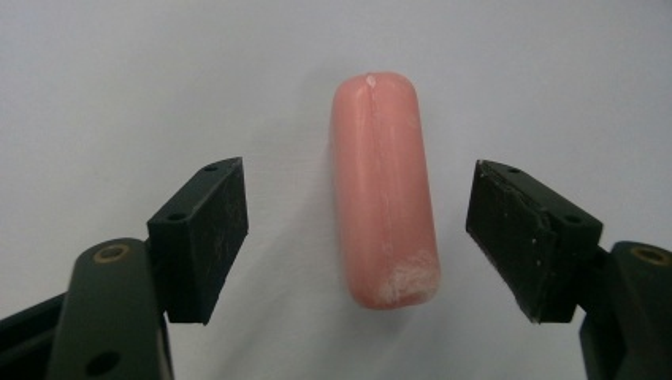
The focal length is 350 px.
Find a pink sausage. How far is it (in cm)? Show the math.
Position in the image: (384, 190)
Edge pixels: (366, 73), (396, 307)
Span in the image = √((396 − 366)² + (307 − 73)²) = 236 px
Actual span ≈ 7.8 cm
Distance from the camera = focal length × actual span / span in the image = 350 × 7.8 / 236 = 11.6 cm
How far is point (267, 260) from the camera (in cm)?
15.6
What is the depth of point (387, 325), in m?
0.153
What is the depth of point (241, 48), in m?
0.174
